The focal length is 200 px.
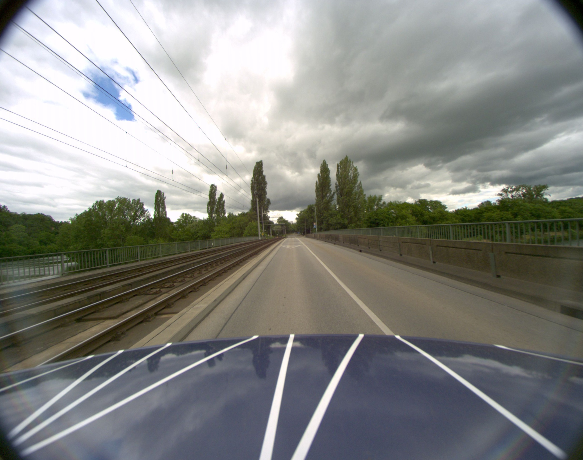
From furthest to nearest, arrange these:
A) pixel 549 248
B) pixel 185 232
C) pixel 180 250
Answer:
pixel 185 232 > pixel 180 250 > pixel 549 248

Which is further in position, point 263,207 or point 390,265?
point 263,207

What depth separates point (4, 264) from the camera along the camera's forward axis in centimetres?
672

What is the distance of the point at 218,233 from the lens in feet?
218

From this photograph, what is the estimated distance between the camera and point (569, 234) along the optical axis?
5.39m

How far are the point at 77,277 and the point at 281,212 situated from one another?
1997 inches

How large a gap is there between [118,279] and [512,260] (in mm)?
12922

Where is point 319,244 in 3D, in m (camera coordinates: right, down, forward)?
(3.24, 1.44, 24.83)

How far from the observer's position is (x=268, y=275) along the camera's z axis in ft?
26.0

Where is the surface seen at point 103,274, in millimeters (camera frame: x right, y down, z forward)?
(-8842, 1949, 9553)

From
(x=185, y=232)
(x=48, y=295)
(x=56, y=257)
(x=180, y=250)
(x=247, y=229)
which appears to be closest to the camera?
(x=48, y=295)

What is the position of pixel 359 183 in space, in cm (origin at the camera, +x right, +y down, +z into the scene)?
(2311, -1672, 7029)

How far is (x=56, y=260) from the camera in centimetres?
827

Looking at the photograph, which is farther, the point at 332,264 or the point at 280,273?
the point at 332,264

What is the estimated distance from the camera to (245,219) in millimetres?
71971

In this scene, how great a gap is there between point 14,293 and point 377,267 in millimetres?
12681

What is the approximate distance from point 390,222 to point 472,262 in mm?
77022

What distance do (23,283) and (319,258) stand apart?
12.1 m

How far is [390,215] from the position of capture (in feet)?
249

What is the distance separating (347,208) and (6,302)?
68.7 metres

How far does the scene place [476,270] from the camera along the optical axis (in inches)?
205

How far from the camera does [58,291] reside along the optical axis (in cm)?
650

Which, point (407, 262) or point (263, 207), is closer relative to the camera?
point (407, 262)
